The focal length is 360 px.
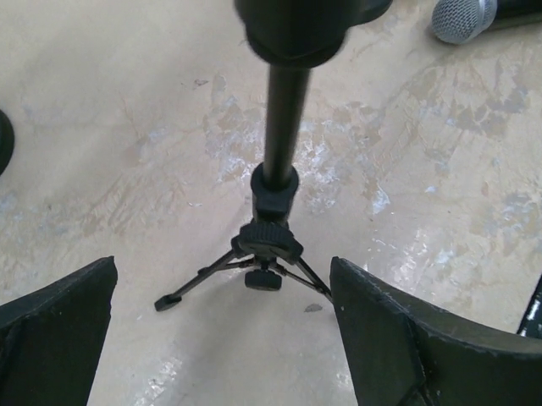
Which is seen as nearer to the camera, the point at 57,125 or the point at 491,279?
the point at 491,279

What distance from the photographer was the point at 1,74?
1.145 feet

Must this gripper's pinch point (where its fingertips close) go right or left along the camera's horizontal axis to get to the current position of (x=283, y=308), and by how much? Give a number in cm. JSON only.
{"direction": "right", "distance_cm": 2.9}

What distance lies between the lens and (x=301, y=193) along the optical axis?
32.6cm

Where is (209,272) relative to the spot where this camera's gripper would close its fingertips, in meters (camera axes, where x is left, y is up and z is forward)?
(0.027, -0.028, 0.128)

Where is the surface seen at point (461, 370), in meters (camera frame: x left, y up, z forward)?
(-0.032, -0.029, 0.064)

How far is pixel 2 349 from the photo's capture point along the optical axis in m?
0.071

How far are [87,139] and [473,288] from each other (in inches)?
14.29

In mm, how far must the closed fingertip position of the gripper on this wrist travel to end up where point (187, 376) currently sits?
169

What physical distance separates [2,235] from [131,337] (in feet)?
0.481

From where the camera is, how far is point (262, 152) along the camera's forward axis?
0.337 meters

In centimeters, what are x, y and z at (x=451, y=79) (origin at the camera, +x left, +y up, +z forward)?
(-18.0, 12.4, 37.8)

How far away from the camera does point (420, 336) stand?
79mm

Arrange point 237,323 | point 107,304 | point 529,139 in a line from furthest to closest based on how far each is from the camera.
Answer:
point 529,139 > point 237,323 > point 107,304

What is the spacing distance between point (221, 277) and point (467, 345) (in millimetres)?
246

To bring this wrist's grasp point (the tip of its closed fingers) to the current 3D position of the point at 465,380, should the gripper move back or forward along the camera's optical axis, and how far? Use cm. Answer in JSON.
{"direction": "back", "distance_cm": 8.3}

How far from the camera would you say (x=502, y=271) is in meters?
0.315

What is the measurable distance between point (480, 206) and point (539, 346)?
11.76 inches

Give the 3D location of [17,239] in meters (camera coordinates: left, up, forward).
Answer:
(0.219, -0.032, 0.295)

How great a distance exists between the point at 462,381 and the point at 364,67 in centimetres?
36.0

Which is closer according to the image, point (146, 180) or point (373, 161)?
point (146, 180)

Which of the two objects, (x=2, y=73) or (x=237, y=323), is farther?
(x=2, y=73)

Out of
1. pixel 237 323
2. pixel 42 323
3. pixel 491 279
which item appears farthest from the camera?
pixel 491 279

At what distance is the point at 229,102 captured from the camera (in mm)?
353

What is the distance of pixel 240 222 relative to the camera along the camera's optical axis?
313 millimetres

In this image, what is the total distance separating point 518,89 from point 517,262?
17.8 cm

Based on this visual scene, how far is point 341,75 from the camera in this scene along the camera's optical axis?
1.218 feet
